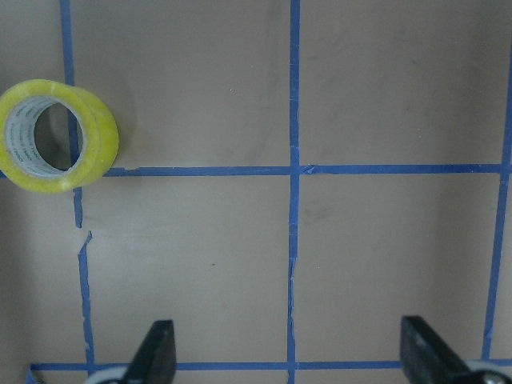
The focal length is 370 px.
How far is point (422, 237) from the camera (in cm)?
43.0
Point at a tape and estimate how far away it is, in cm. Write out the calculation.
Location: (24, 102)
Edge pixels: (59, 83), (59, 192)
Size in pixels = 192 - 83 = 109 px
Actual size ~ 10.5 cm
Distance from the camera = focal length * actual size / size in pixels = 370 * 10.5 / 109 = 35.6 cm
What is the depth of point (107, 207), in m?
0.424
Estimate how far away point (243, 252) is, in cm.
43.2
